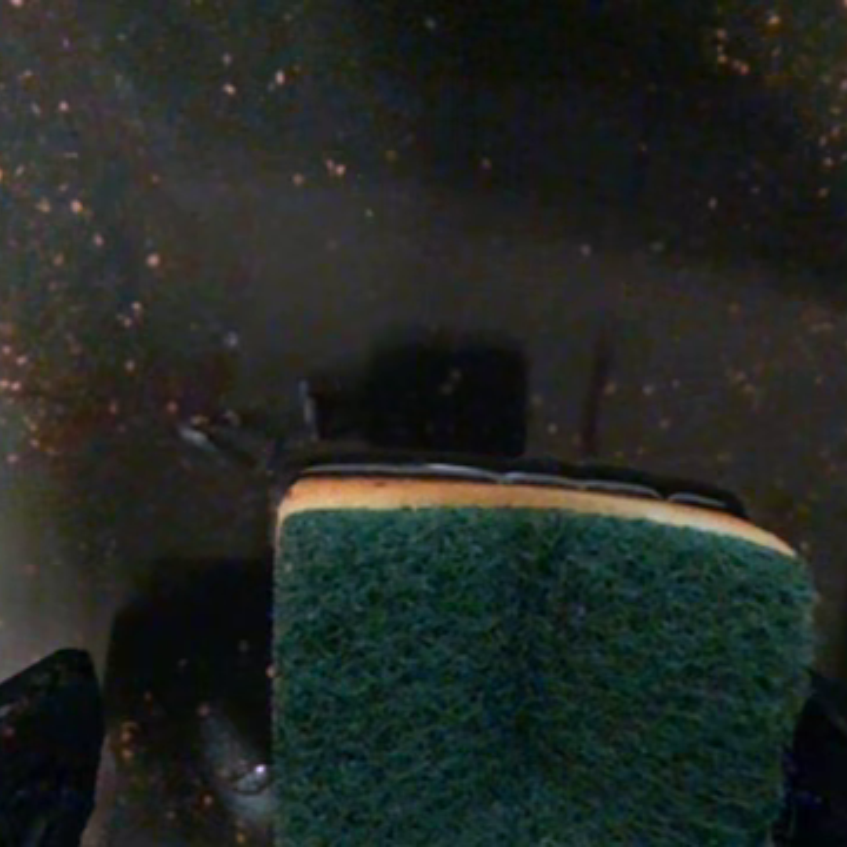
How far away is the sponge from the hand's fingertips, in centimeters? A rough figure will do. Return JSON. Answer: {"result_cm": 3}
